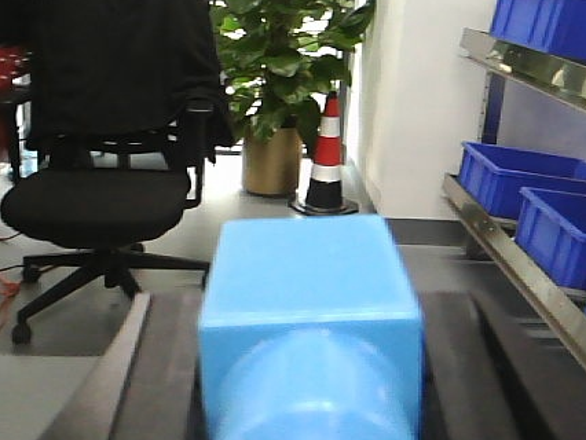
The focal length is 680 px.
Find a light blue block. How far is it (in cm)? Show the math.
Location: (303, 285)
Edges: (201, 369), (421, 361)
Span in the image = √((421 - 201)² + (369 - 361)²) = 220 px
Real span ≈ 2.8 cm
Distance = focal length · real span / span in the image = 680 · 2.8 / 220 = 8.7 cm
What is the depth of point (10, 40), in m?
2.232
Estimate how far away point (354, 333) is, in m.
0.084
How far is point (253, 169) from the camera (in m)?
3.127
